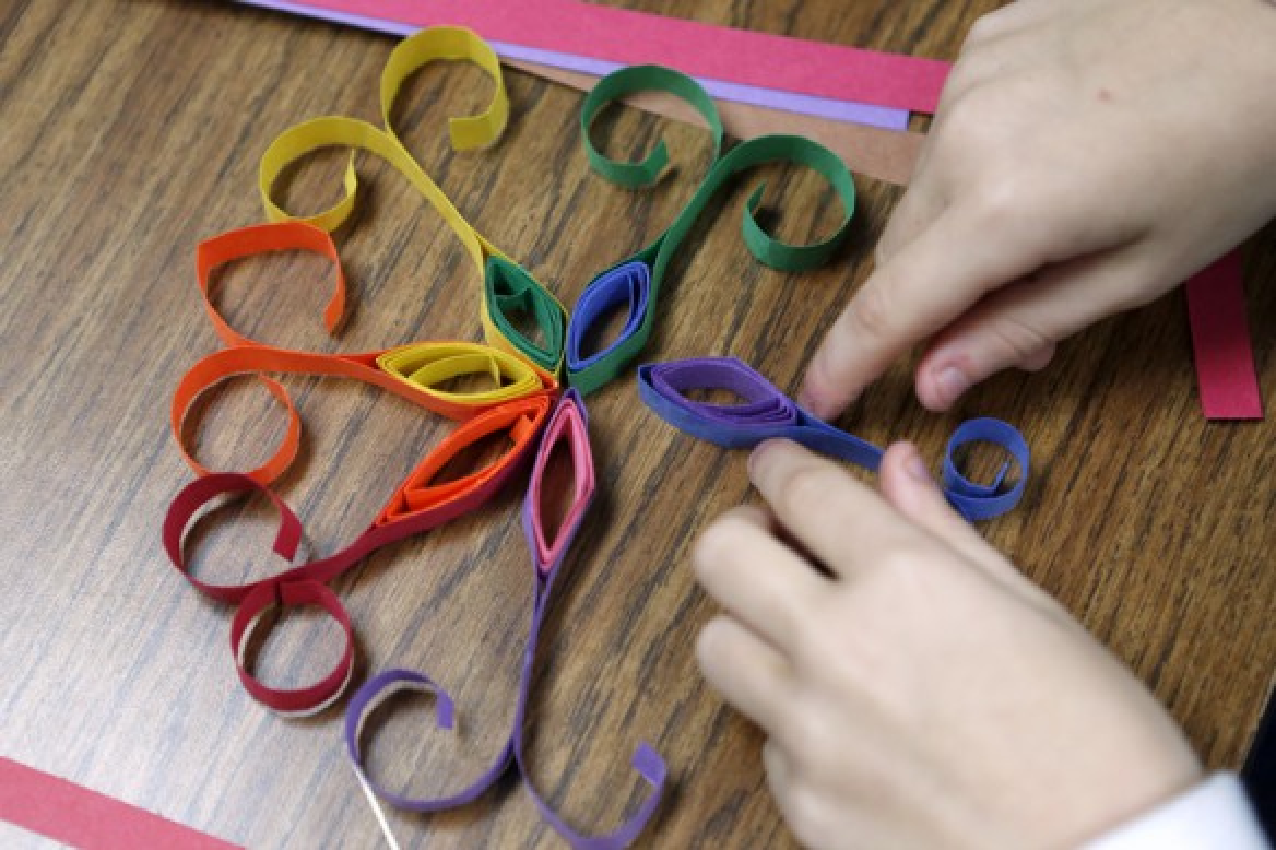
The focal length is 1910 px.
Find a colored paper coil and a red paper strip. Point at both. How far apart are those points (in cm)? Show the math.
Colored paper coil: pixel (813, 431), depth ≈ 40.8 cm
Red paper strip: pixel (1222, 341), depth ≈ 41.6 cm
Difference across the image ≈ 9.2 cm
Depth difference = 41.6 - 40.8 = 0.8 cm
Straight-line distance = sqrt(difference across the image^2 + depth difference^2) = sqrt(9.2^2 + 0.8^2) = 9.2 cm
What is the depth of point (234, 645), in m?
0.40
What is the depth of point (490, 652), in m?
0.40
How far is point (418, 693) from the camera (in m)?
0.40
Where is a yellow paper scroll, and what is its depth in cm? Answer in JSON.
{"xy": [464, 136], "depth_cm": 44.0}
